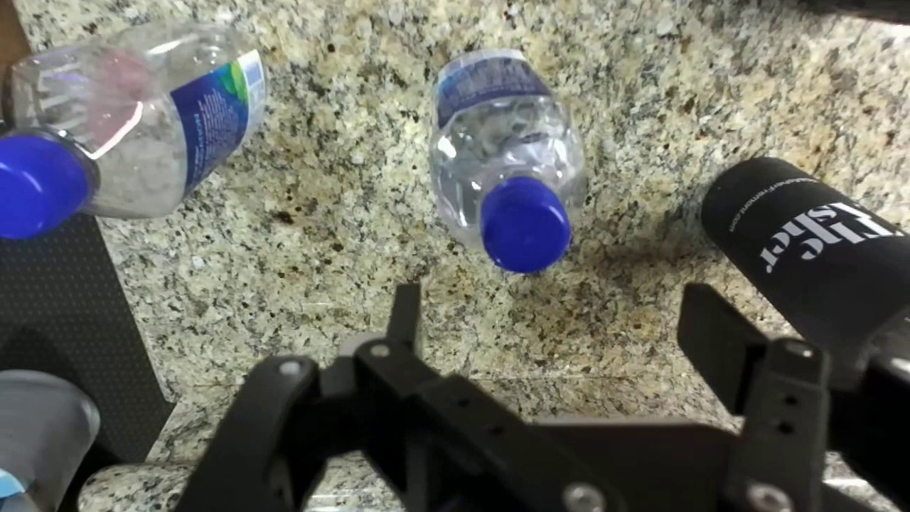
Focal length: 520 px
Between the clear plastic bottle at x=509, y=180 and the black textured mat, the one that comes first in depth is the clear plastic bottle.
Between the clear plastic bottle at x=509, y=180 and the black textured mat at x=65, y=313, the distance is 165 cm.
